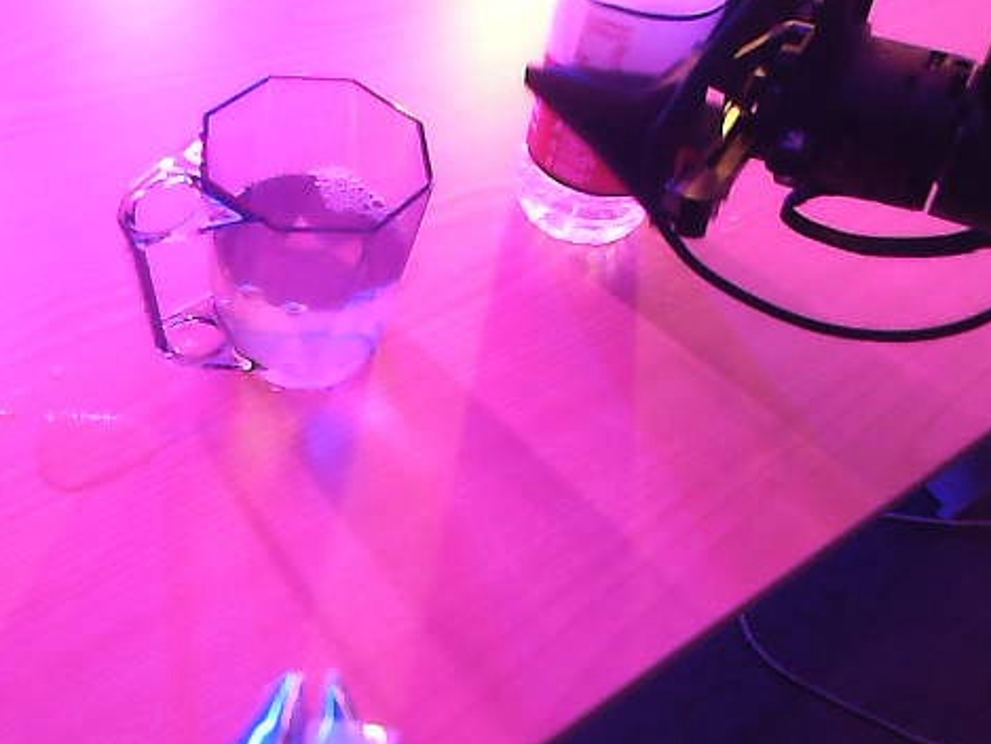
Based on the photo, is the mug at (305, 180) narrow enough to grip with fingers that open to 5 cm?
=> No.
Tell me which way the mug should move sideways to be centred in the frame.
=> Right.
